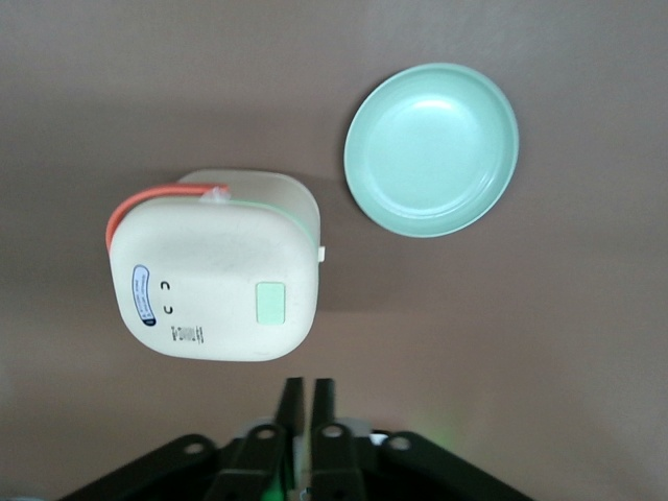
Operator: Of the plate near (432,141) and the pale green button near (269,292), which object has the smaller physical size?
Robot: The pale green button.
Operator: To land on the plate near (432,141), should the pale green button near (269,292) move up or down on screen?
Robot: Up.
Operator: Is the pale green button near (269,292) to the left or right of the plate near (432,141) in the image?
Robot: Left.
